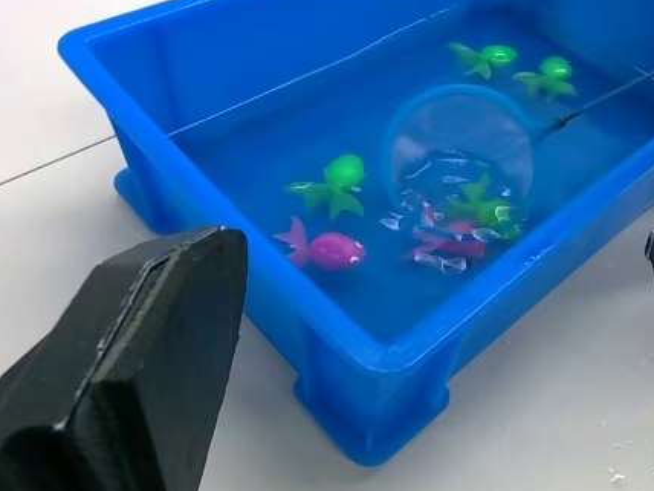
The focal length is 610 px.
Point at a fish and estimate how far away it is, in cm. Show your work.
Pixel: (329, 187)
Edges: (291, 192), (361, 184)
Apparent size = √((361 - 291)² + (192 - 184)²) = 70 px
True size ≈ 3.2 cm
Distance = focal length × true size / apparent size = 610 × 3.2 / 70 = 27.9 cm
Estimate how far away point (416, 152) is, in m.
0.28
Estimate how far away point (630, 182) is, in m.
0.22
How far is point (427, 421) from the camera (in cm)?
22.9
